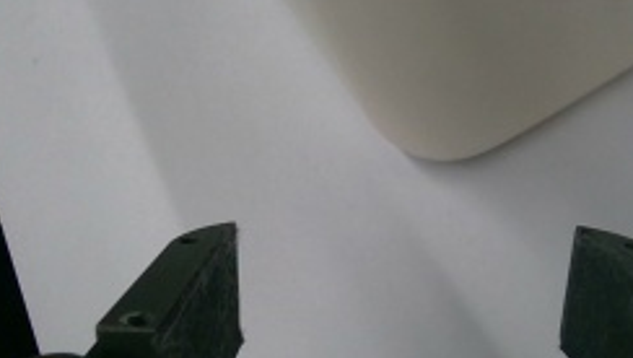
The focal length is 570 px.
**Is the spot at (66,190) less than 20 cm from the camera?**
nope

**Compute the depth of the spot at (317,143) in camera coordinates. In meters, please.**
0.237 m from the camera.

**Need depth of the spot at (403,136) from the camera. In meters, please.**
About 0.225 m.

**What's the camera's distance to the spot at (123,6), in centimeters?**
Estimated at 31.6 cm.

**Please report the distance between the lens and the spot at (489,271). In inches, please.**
It's 7.5 in away.

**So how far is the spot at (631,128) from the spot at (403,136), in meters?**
It comes to 0.083 m.

